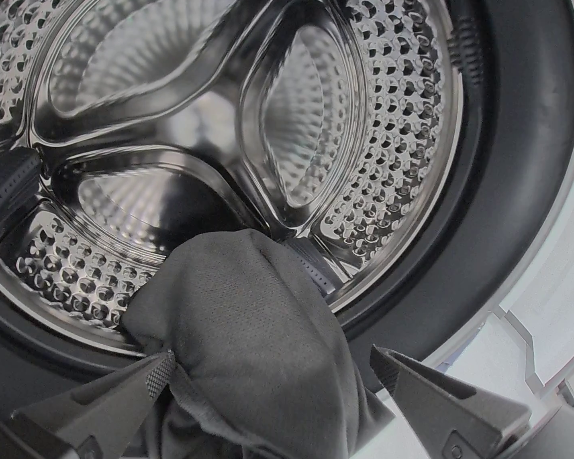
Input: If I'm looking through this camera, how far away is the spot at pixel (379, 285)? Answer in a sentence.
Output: The depth at the spot at pixel (379, 285) is 6.4 inches.
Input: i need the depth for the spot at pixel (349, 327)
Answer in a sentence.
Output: The depth at the spot at pixel (349, 327) is 6.2 inches.
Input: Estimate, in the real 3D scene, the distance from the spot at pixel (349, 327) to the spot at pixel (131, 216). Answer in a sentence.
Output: A string stretched from the spot at pixel (349, 327) to the spot at pixel (131, 216) would measure 12.5 inches.
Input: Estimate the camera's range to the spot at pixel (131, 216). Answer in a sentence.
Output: The spot at pixel (131, 216) is at a depth of 10.3 inches.
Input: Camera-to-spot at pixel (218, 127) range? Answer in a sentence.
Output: Looking through the camera, the spot at pixel (218, 127) is about 9.3 inches away.
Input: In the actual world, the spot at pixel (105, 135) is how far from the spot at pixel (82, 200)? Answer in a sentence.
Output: The estimated distance from the spot at pixel (82, 200) to the spot at pixel (105, 135) is 3.8 inches.
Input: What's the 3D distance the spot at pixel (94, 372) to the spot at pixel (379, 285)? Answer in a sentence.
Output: The spot at pixel (94, 372) and the spot at pixel (379, 285) sit about 8.6 inches from each other.
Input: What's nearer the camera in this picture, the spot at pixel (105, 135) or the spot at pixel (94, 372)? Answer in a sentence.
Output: The nearer to the camera, of the spot at pixel (105, 135) and the spot at pixel (94, 372), is the spot at pixel (94, 372).
